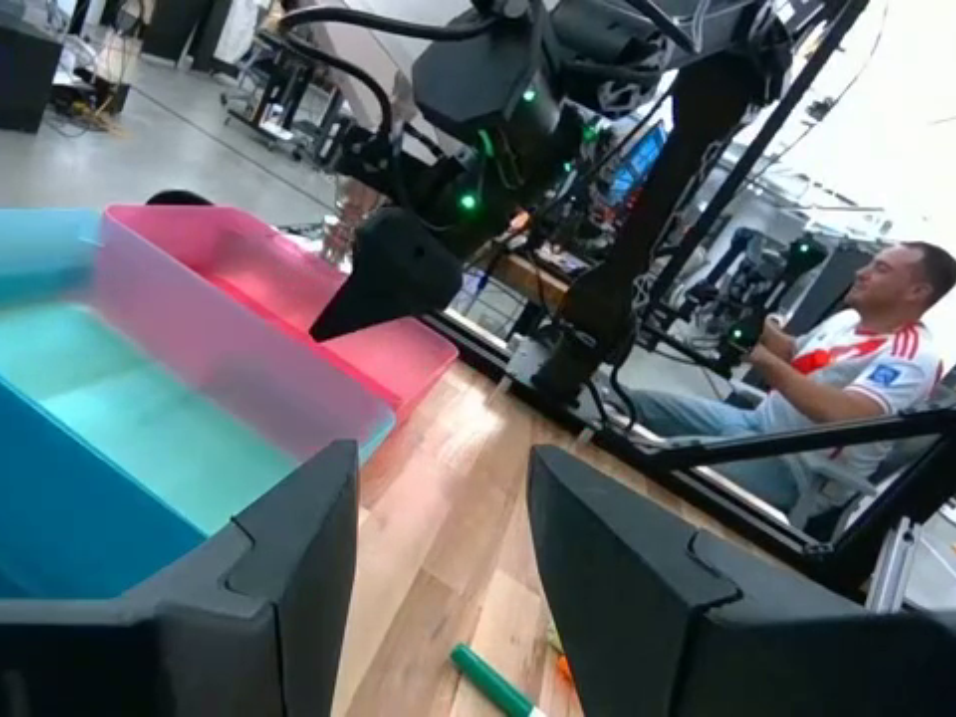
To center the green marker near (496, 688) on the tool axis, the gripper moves 4.0 centimetres right and 20.6 centimetres down.
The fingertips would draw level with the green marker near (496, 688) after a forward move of 15.0 centimetres.
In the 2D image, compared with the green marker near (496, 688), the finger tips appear higher.
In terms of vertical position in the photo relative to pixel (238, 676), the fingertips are further up.
